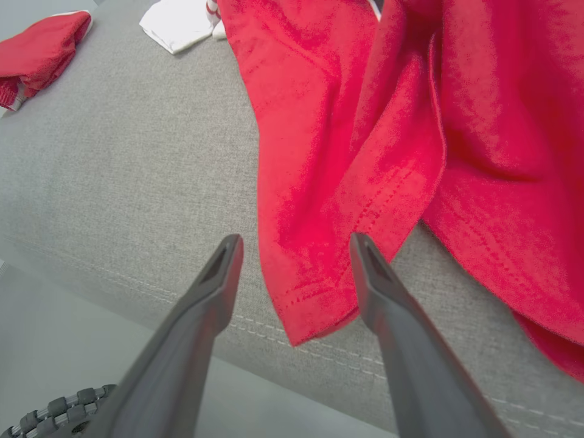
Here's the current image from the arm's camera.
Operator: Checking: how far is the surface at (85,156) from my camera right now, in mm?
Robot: 265 mm
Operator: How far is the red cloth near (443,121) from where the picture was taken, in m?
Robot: 0.119 m
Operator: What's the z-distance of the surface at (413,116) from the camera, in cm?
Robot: 11.8 cm
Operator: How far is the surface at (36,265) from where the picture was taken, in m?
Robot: 0.271 m
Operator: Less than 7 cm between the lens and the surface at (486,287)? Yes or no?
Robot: no
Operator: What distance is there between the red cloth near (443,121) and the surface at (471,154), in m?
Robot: 0.019 m
